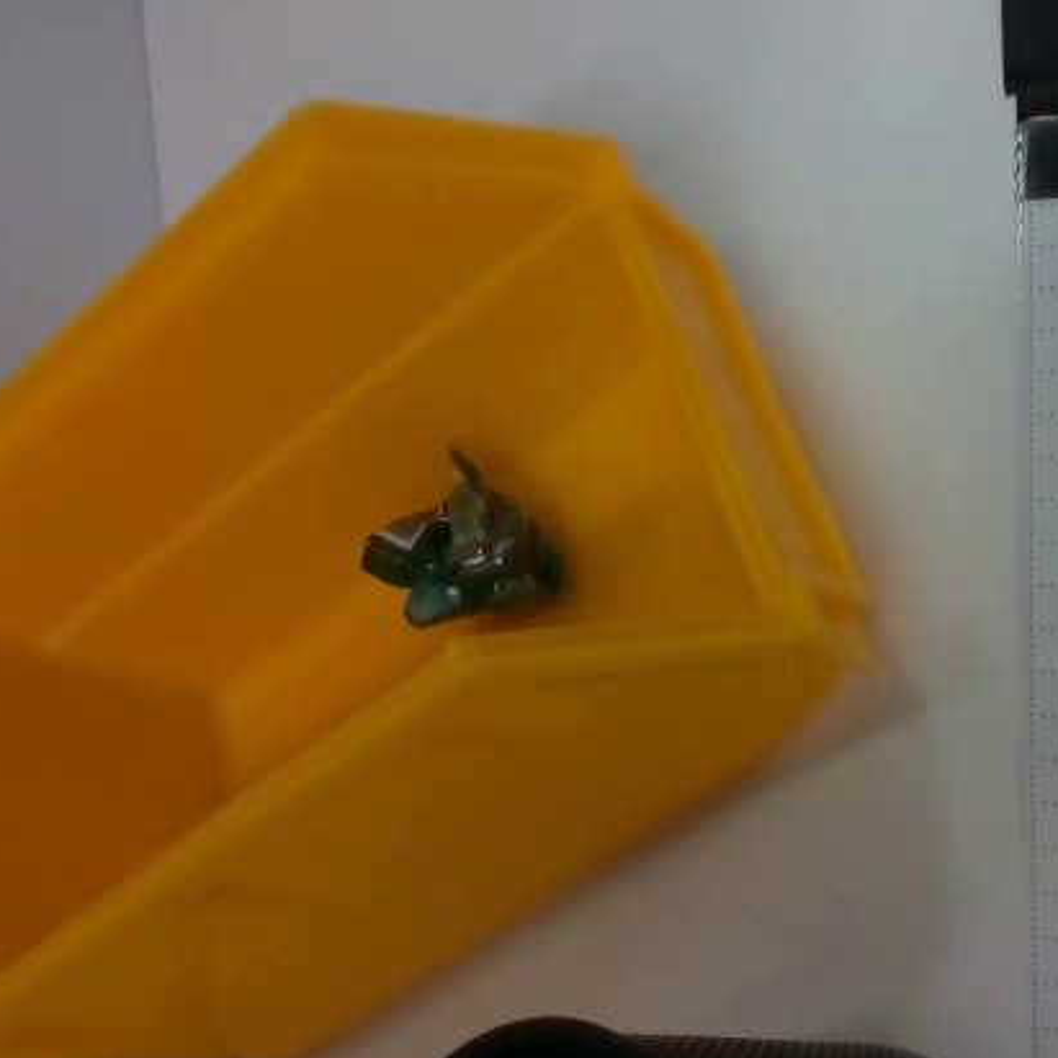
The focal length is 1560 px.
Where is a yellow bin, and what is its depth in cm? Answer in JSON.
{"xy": [253, 801], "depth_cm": 27.5}
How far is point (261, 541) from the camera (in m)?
0.416
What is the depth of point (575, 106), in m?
0.464
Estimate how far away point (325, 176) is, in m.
0.331
